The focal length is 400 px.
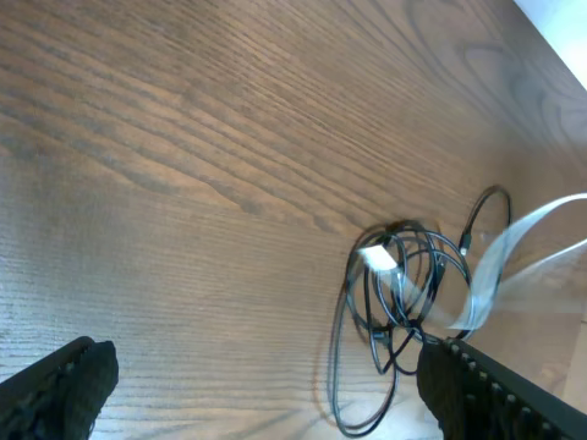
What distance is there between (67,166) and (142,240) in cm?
6.9

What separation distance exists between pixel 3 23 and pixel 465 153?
488 millimetres

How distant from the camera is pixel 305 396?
0.405m

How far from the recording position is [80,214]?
249 mm

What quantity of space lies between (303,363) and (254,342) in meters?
0.070

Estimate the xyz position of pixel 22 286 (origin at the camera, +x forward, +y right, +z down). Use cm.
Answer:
(23.5, -16.8, 4.1)

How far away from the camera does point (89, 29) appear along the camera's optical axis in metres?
0.237

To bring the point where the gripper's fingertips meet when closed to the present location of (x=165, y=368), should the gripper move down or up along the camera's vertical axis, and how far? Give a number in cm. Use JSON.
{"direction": "down", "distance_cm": 8.2}

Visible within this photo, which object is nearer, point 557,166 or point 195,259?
point 195,259

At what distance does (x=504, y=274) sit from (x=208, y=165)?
20.89 inches

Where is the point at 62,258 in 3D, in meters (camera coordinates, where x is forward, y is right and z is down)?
(0.247, -0.149, 0.025)

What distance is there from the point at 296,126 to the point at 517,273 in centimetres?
50.9

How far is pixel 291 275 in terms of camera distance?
0.369 m

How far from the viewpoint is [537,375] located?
31.17 inches

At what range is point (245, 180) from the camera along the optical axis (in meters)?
0.322

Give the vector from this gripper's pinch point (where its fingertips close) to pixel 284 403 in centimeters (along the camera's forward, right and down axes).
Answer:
(29.3, -0.3, 14.7)

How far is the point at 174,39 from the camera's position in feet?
0.886

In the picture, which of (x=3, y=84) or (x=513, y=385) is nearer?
(x=513, y=385)

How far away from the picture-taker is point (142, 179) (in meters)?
0.271

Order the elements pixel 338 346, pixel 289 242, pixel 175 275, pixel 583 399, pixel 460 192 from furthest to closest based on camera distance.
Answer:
pixel 583 399
pixel 460 192
pixel 338 346
pixel 289 242
pixel 175 275

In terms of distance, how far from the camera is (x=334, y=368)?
425 millimetres

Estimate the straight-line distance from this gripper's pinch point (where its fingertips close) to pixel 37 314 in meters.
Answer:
0.217

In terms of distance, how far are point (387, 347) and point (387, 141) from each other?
0.790 feet

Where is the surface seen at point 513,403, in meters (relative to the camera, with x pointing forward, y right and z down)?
(0.070, 0.037, 0.032)

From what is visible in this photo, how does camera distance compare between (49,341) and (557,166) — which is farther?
(557,166)

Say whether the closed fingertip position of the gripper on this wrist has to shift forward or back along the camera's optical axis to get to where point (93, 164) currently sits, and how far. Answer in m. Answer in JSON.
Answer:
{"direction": "forward", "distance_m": 0.155}

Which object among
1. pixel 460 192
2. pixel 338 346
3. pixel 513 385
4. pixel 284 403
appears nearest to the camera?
pixel 513 385
